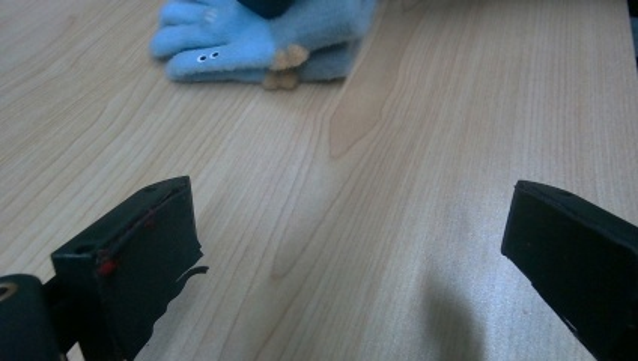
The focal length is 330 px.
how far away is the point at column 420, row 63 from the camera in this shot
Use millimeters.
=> about 182 mm
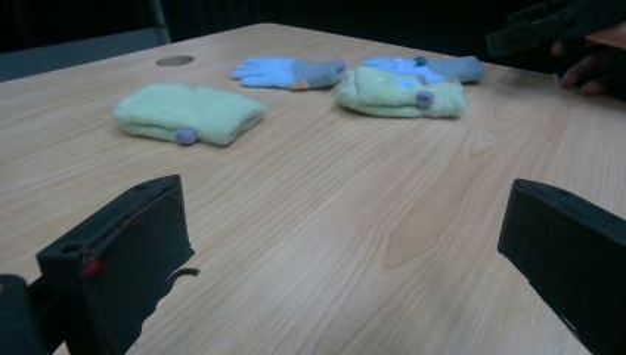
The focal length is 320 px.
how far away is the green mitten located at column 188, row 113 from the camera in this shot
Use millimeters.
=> about 258 mm
